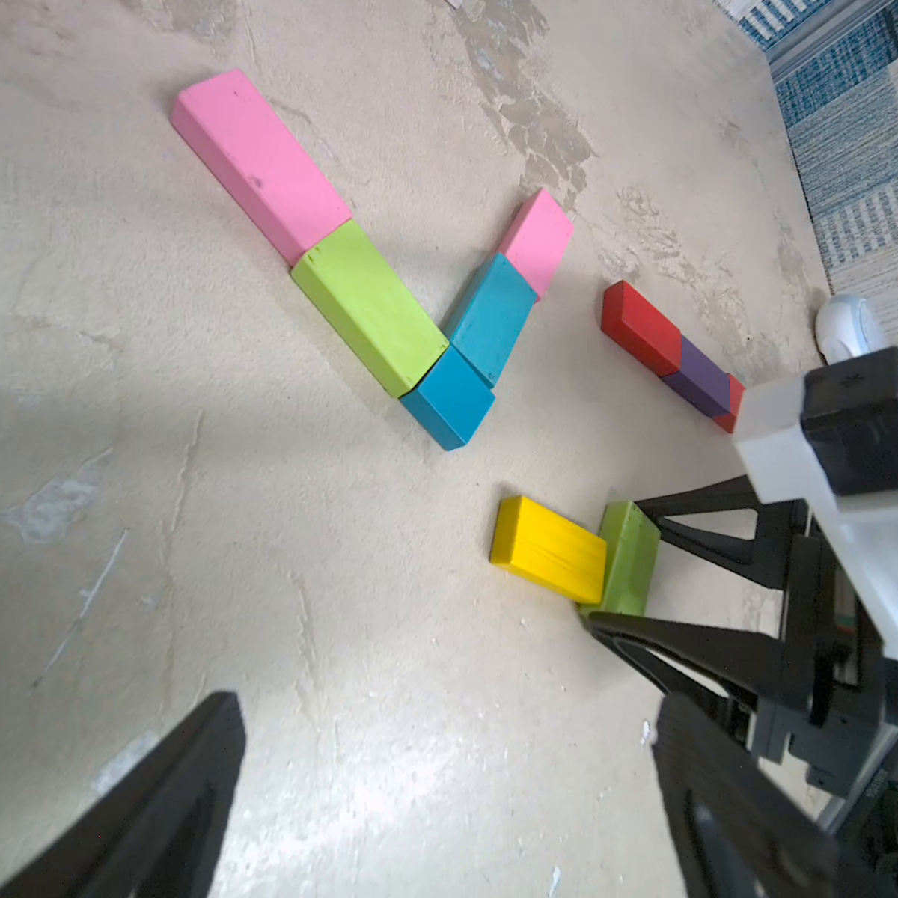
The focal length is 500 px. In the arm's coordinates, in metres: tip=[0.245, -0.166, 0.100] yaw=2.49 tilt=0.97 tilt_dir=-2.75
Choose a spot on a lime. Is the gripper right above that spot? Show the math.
Lime: pixel (370, 306)
Spot straight below the gripper: (300, 678)
Gap right in the picture ≈ 0.008 m
Gap up in the picture ≈ 0.121 m
Picture right, in the arm's axes = (cos(yaw), sin(yaw)) = (cos(2.49), sin(2.49)) = (-0.795, 0.606)
Picture up, in the arm's axes = (-sin(yaw), cos(yaw)) = (-0.606, -0.795)
Move = gap right · picture right + gap up · picture up = 0.008 · (-0.795, 0.606) + 0.121 · (-0.606, -0.795) = (-0.080, -0.091) m
New position = tip + move = (0.245, -0.166) + (-0.080, -0.091) = (0.165, -0.257) m
Length of the move = √((-0.080)² + (-0.091)²) = 0.121 m
Lined up (within 0.02 m)? 0.121 ≥ 0.02, so no
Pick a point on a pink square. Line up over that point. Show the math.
Pink square: pixel (538, 241)
Spot straight below the gripper: (300, 678)
Gap right in the picture ≈ 0.101 m
Gap up in the picture ≈ 0.190 m
Picture right, in the arm's axes = (cos(yaw), sin(yaw)) = (cos(2.49), sin(2.49)) = (-0.795, 0.606)
Picture up, in the arm's axes = (-sin(yaw), cos(yaw)) = (-0.606, -0.795)
Move = gap right · picture right + gap up · picture up = 0.101 · (-0.795, 0.606) + 0.190 · (-0.606, -0.795) = (-0.195, -0.090) m
New position = tip + move = (0.245, -0.166) + (-0.195, -0.090) = (0.050, -0.256) m
Length of the move = √((-0.195)² + (-0.090)²) = 0.215 m
Lined up before the move (within 0.02 m)? 0.215 ≥ 0.02, so no
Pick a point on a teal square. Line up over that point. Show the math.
Teal square: pixel (448, 399)
Spot straight below the gripper: (300, 678)
Gap right in the picture ≈ 0.045 m
Gap up in the picture ≈ 0.095 m
Picture right, in the arm's axes = (cos(yaw), sin(yaw)) = (cos(2.49), sin(2.49)) = (-0.795, 0.606)
Picture up, in the arm's axes = (-sin(yaw), cos(yaw)) = (-0.606, -0.795)
Move = gap right · picture right + gap up · picture up = 0.045 · (-0.795, 0.606) + 0.095 · (-0.606, -0.795) = (-0.093, -0.048) m
New position = tip + move = (0.245, -0.166) + (-0.093, -0.048) = (0.152, -0.214) m
Length of the move = √((-0.093)² + (-0.048)²) = 0.105 m
Lined up before the move (within 0.02 m)? 0.105 ≥ 0.02, so no
